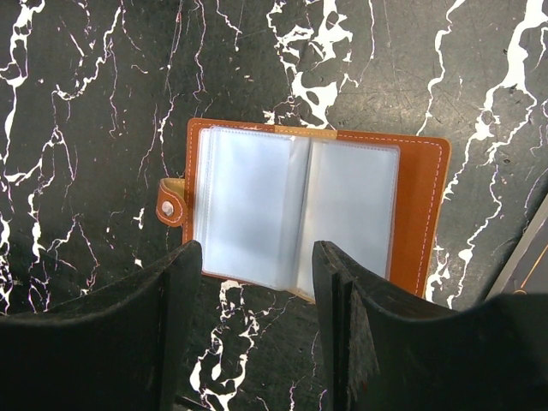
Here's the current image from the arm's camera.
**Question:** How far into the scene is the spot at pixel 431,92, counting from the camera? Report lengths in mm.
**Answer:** 181 mm

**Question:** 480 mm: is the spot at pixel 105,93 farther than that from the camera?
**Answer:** no

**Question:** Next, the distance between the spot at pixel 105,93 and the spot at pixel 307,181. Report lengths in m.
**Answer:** 0.155 m

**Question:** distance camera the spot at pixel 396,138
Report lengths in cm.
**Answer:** 15.9 cm

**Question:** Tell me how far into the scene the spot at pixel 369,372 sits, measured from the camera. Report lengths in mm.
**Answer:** 71 mm

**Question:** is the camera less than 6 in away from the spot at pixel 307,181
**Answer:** no

